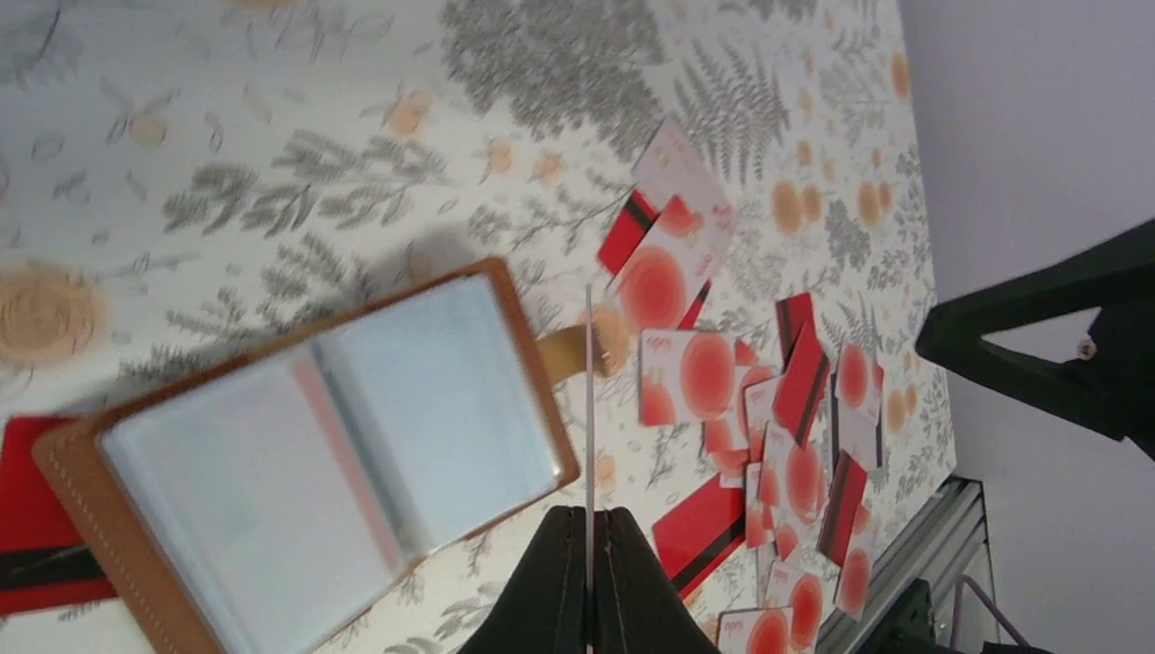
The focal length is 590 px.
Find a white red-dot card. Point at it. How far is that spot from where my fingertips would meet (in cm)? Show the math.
Where the fingertips would meet: at (591, 538), depth ≈ 9.5 cm
White red-dot card: at (860, 552), depth ≈ 49.4 cm
Forward = object depth − fingertip depth = 49.4 − 9.5 = 39.9 cm
Right of the fingertips ≈ 23.5 cm
Down from the fingertips ≈ 15.7 cm
Total distance = √(forward² + right² + down²) = √(39.9² + 23.5² + 15.7²) = 48.9 cm
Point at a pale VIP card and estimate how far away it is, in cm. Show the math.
Position in the image: (687, 357)
Edges: (687, 331), (687, 421)
Apparent size = 421 − 331 = 90 px
Actual size ≈ 5.3 cm
Depth = focal length × actual size / apparent size = 590 × 5.3 / 90 = 34.7 cm
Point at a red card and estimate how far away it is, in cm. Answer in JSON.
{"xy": [699, 532], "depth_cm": 35.6}
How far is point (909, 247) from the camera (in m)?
0.595
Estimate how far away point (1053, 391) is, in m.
0.166
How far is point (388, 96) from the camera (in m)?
0.238
